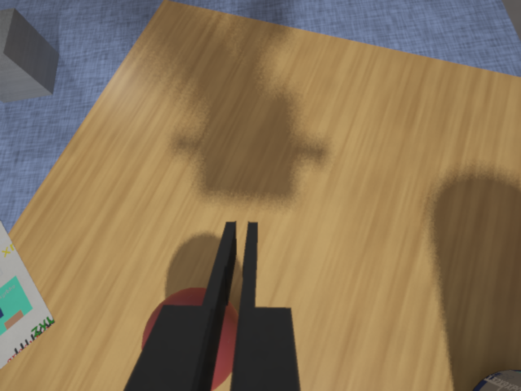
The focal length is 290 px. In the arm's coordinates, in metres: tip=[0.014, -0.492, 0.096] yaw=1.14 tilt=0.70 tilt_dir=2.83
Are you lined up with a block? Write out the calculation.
Block: pixel (24, 59)
Going straight down, the gripper lands at: (256, 253)
Offset right in the picture ≈ -0.194 m
Offset up in the picture ≈ 0.153 m
Picture right, in the arm's axes = (cos(yaw), sin(yaw)) = (cos(1.14), sin(1.14)) = (0.418, 0.909)
Picture up, in the arm's axes = (-sin(yaw), cos(yaw)) = (-0.909, 0.418)
Move = offset right · picture right + offset up · picture up = -0.194 · (0.418, 0.909) + 0.153 · (-0.909, 0.418) = (-0.220, -0.112) m
New position = tip + move = (0.014, -0.492) + (-0.220, -0.112) = (-0.206, -0.604) m
Distance to move = √((-0.220)² + (-0.112)²) = 0.247 m
Lined up (within 0.02 m)? 0.247 ≥ 0.02, so no
